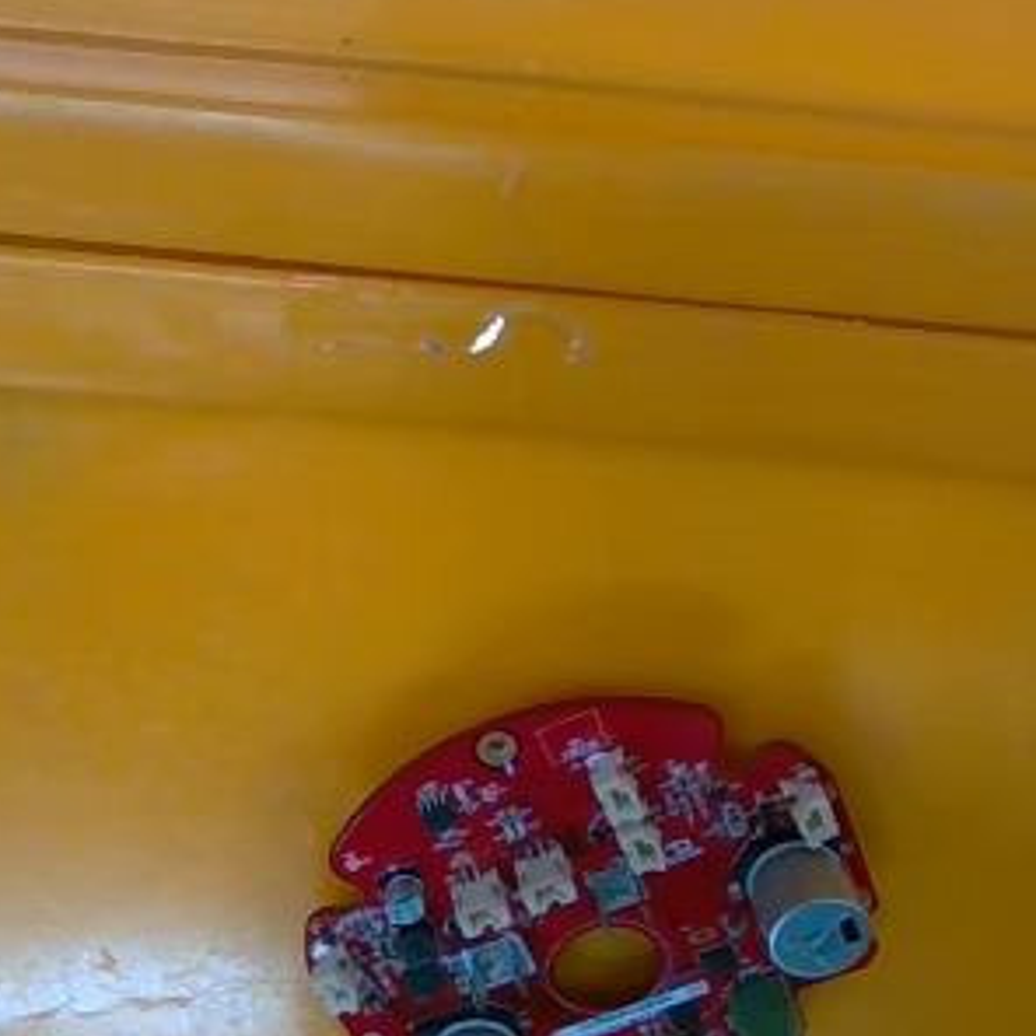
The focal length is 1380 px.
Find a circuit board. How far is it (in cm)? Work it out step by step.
Position in the image: (488, 866)
Edge pixels: (312, 979), (855, 843)
Size in pixels = sqrt((855 - 312)^2 + (979 - 843)^2) = 560 px
Actual size ≈ 9.2 cm
Distance from the camera = focal length * actual size / size in pixels = 1380 * 9.2 / 560 = 22.7 cm
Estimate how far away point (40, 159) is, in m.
0.137
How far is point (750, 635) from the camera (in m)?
0.219
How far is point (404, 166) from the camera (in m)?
0.137
